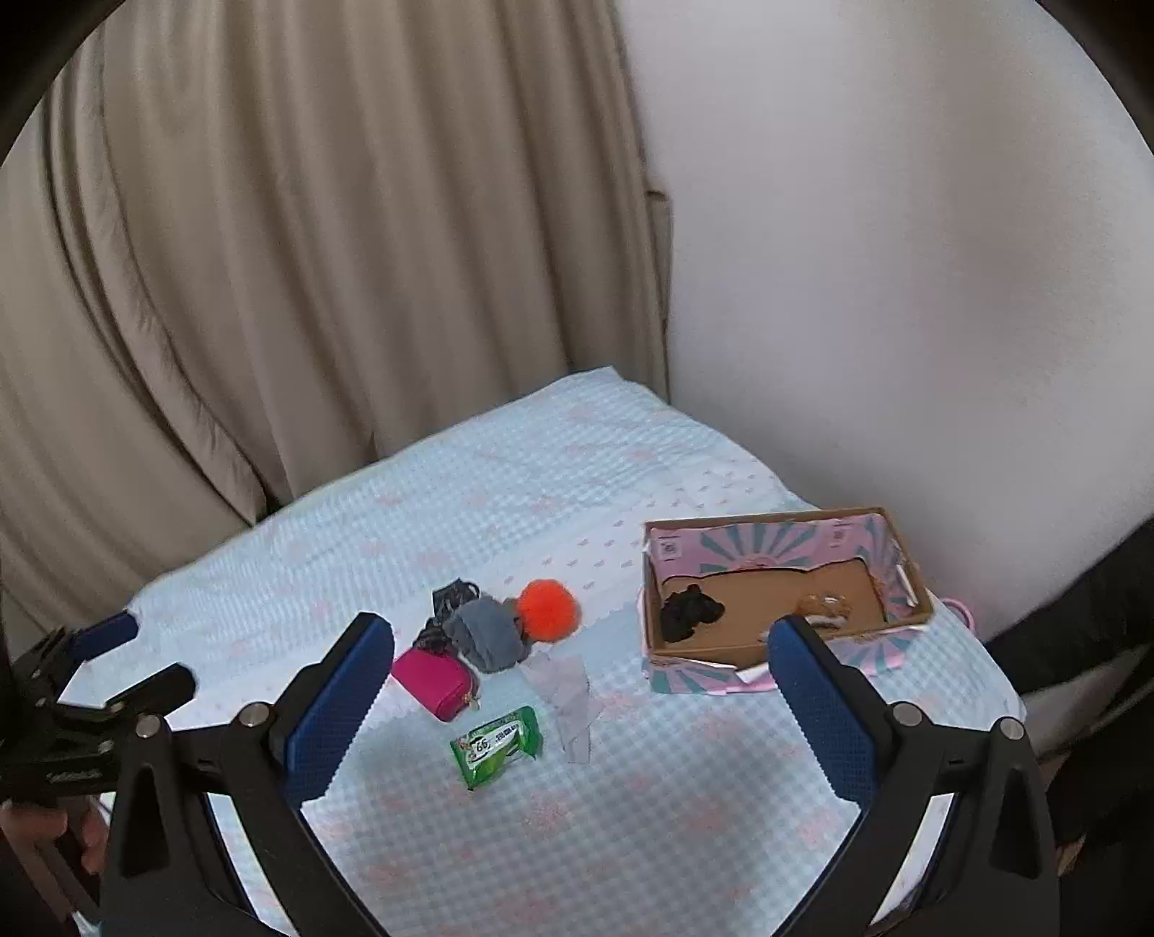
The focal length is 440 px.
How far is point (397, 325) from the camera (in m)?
0.821
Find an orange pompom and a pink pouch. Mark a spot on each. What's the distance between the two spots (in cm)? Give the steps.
Orange pompom: pixel (549, 610), depth ≈ 50.4 cm
Pink pouch: pixel (433, 680), depth ≈ 46.4 cm
Difference across the image ≈ 15.7 cm
Depth difference = 50.4 - 46.4 = 4.0 cm
Total distance = sqrt(difference across the image^2 + depth difference^2) = sqrt(15.7^2 + 4.0^2) = 16.2 cm
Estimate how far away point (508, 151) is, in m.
0.682
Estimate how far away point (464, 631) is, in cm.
48.7
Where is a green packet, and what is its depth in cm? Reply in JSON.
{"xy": [496, 744], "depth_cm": 40.2}
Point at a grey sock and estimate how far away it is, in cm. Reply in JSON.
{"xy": [487, 633], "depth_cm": 48.0}
